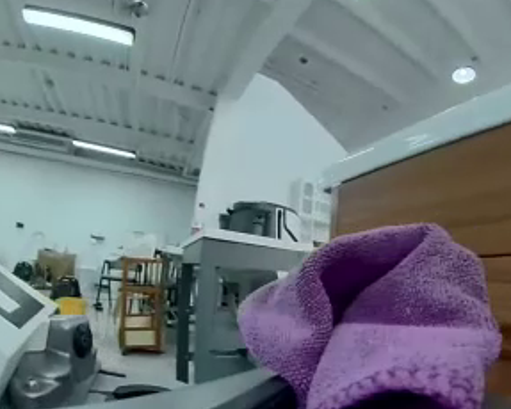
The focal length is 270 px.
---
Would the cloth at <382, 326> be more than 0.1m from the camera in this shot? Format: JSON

{"answer": false}

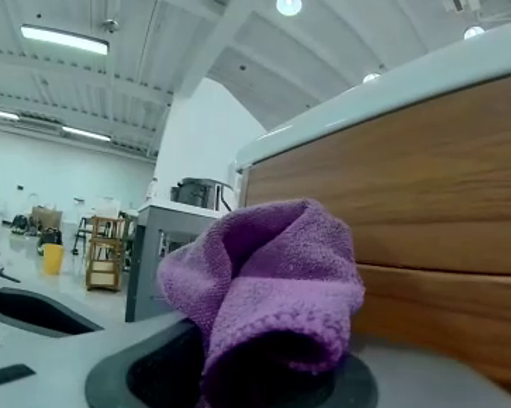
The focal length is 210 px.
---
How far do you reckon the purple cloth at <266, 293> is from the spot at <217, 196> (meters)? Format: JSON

{"answer_m": 2.52}

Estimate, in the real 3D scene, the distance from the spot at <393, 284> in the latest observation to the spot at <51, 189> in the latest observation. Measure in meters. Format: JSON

{"answer_m": 6.11}

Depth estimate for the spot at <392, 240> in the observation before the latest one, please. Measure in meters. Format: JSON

{"answer_m": 0.09}

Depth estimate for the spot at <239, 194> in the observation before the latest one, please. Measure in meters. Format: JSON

{"answer_m": 3.43}

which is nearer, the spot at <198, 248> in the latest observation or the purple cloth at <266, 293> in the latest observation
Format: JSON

{"answer": "purple cloth at <266, 293> in the latest observation"}

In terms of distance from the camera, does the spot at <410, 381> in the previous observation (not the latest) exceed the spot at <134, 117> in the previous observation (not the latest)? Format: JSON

{"answer": false}

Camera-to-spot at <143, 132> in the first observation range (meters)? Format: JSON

{"answer_m": 5.00}

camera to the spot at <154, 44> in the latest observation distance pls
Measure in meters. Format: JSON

{"answer_m": 2.14}

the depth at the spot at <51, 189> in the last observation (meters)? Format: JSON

{"answer_m": 3.74}

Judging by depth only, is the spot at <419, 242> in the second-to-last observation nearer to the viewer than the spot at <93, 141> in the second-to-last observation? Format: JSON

{"answer": true}

